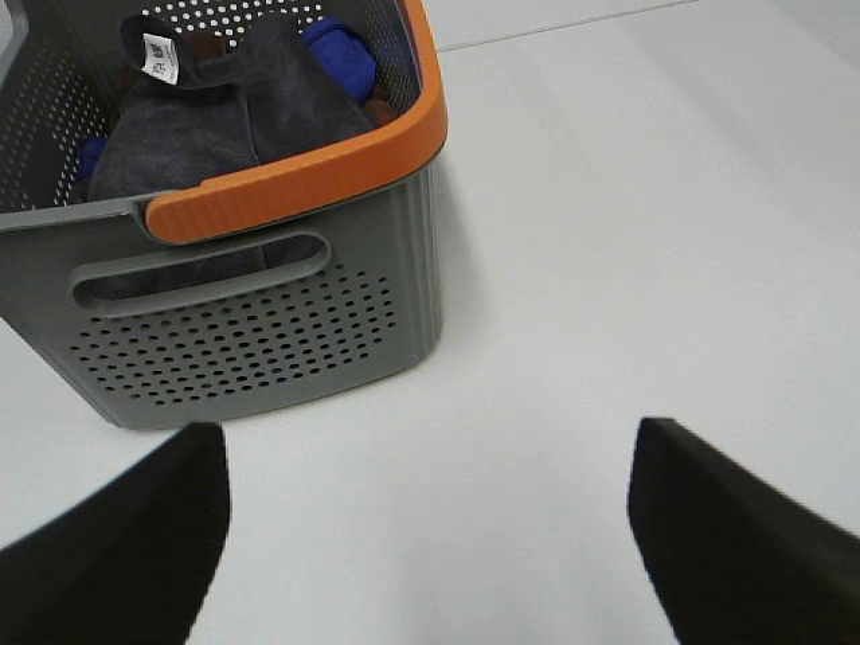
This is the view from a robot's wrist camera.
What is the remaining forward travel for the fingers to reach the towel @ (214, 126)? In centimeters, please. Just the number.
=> 39.8
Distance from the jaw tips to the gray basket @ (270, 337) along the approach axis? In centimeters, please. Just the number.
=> 23.4
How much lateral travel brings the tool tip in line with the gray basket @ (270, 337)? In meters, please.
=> left by 0.084
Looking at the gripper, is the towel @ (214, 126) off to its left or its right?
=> left
